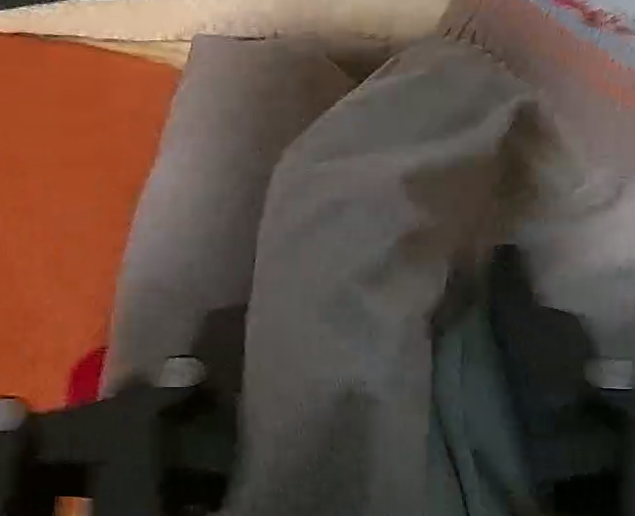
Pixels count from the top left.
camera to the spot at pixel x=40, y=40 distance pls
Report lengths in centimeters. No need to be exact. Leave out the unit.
18
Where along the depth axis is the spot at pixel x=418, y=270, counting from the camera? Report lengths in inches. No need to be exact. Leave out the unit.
4
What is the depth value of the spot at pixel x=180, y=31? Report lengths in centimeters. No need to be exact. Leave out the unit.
18
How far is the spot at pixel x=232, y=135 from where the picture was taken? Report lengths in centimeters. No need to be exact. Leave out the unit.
15
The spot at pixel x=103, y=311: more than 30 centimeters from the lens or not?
no
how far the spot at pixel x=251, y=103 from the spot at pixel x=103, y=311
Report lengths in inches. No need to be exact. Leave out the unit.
3
